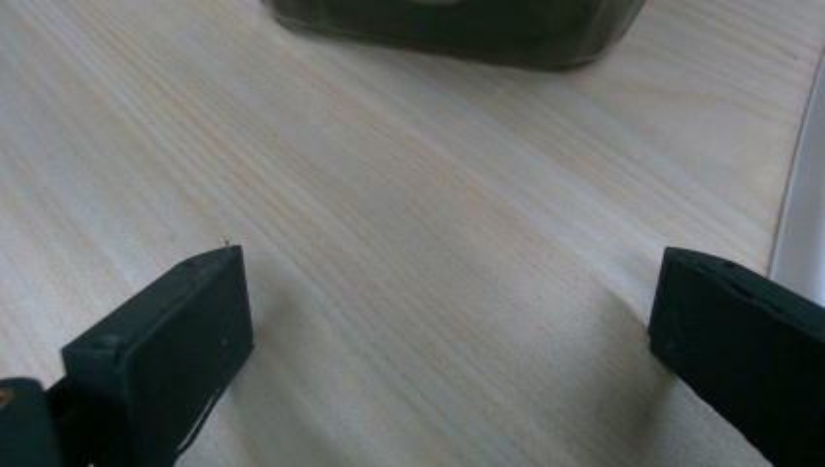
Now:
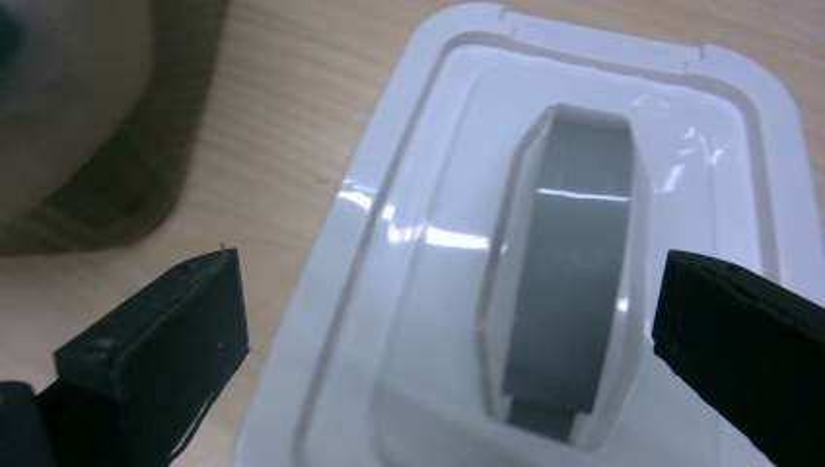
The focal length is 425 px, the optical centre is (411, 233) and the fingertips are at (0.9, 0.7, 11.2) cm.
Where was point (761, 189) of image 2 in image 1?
out of view
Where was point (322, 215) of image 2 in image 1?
[803, 92]
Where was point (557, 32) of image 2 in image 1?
out of view
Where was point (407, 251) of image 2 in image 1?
out of view
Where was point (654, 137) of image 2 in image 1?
out of view
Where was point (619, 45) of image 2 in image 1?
out of view
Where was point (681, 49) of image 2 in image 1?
out of view
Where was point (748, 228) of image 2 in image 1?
out of view
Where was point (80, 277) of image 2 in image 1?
[510, 92]
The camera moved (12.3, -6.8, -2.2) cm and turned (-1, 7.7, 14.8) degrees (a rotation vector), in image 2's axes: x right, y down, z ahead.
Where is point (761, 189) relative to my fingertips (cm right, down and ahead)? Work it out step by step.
Same point in image 1: out of view, so can't triangulate
Depth by eye ~ 16.7 cm
Right of the camera = (x - centre x) * depth / focal length = (761 - 411) * 16.7 / 425 = 13.8 cm
Down from the camera = (y - centre y) * depth / focal length = (189 - 233) * 16.7 / 425 = -1.7 cm
From the fingertips = (right, down, depth) - fingertips = (13.8, -1.7, 16.7) - (0.9, 0.7, 11.2) = (12.9, -2.4, 5.5) cm
Between the fingers? no
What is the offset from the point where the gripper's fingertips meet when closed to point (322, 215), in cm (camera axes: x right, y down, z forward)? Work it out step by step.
Same point in image 1: (803, 92)
Lens distortion: small
Without the rotation = (803, 92) rotated by (1, -7.7, -14.8) degrees = (668, 18)
Disparity in x = 668 - 322 = 346 px
Pixels from centre = 668 - 411 = 257 px
Depth = (focal length * move right - pixels from centre * move ahead) / disparity = (425 * 12.3 - 257 * (-2.2)) / 346 = (5227.5 - (-565.4)) / 346 = 5792.9 / 346 = 16.7 cm
Right of the camera = (x - centre x) * depth / focal length = (322 - 411) * 16.7 / 425 = -3.5 cm
Down from the camera = (y - centre y) * depth / focal length = (215 - 233) * 16.7 / 425 = -0.7 cm
From the fingertips = (right, down, depth) - fingertips = (-3.5, -0.7, 16.7) - (0.9, 0.7, 11.2) = (-4.4, -1.4, 5.5) cm
Between the fingers? no
